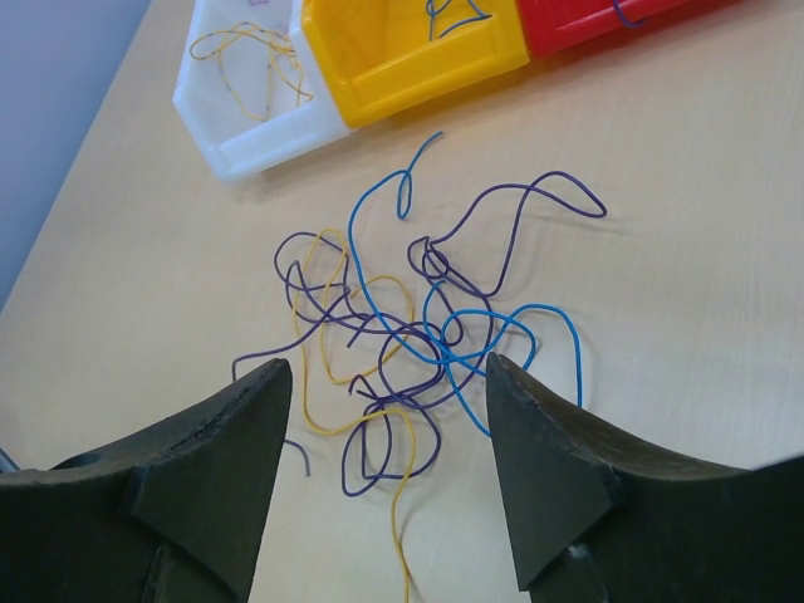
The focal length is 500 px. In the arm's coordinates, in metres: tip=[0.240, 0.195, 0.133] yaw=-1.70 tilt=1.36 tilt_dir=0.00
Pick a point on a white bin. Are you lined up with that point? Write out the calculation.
White bin: at (239, 145)
Going straight down, the gripper lands at: (514, 431)
Gap right in the picture ≈ -0.162 m
Gap up in the picture ≈ 0.212 m
Picture right, in the arm's axes = (cos(yaw), sin(yaw)) = (cos(-1.70), sin(-1.70)) = (-0.129, -0.992)
Picture up, in the arm's axes = (-sin(yaw), cos(yaw)) = (0.992, -0.129)
Move = gap right * picture right + gap up * picture up = -0.162 * (-0.129, -0.992) + 0.212 * (0.992, -0.129) = (0.231, 0.133) m
Target = tip + move = (0.240, 0.195) + (0.231, 0.133) = (0.471, 0.328) m
Length of the move = sqrt(0.231^2 + 0.133^2) = 0.267 m
Lined up (within 0.02 m)? 0.267 >= 0.02, so no
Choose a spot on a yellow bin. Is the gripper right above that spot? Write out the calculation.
Yellow bin: at (342, 30)
Going straight down, the gripper lands at: (514, 431)
Gap right in the picture ≈ -0.063 m
Gap up in the picture ≈ 0.252 m
Picture right, in the arm's axes = (cos(yaw), sin(yaw)) = (cos(-1.70), sin(-1.70)) = (-0.129, -0.992)
Picture up, in the arm's axes = (-sin(yaw), cos(yaw)) = (0.992, -0.129)
Move = gap right * picture right + gap up * picture up = -0.063 * (-0.129, -0.992) + 0.252 * (0.992, -0.129) = (0.258, 0.030) m
Target = tip + move = (0.240, 0.195) + (0.258, 0.030) = (0.498, 0.225) m
Length of the move = sqrt(0.258^2 + 0.030^2) = 0.260 m
Lined up (within 0.02 m)? 0.260 >= 0.02, so no
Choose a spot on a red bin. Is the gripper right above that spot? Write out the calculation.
Red bin: at (557, 25)
Going straight down, the gripper lands at: (514, 431)
Gap right in the picture ≈ 0.062 m
Gap up in the picture ≈ 0.190 m
Picture right, in the arm's axes = (cos(yaw), sin(yaw)) = (cos(-1.70), sin(-1.70)) = (-0.129, -0.992)
Picture up, in the arm's axes = (-sin(yaw), cos(yaw)) = (0.992, -0.129)
Move = gap right * picture right + gap up * picture up = 0.062 * (-0.129, -0.992) + 0.190 * (0.992, -0.129) = (0.180, -0.086) m
Target = tip + move = (0.240, 0.195) + (0.180, -0.086) = (0.420, 0.109) m
Length of the move = sqrt(0.180^2 + (-0.086)^2) = 0.199 m
Lined up (within 0.02 m)? 0.199 >= 0.02, so no
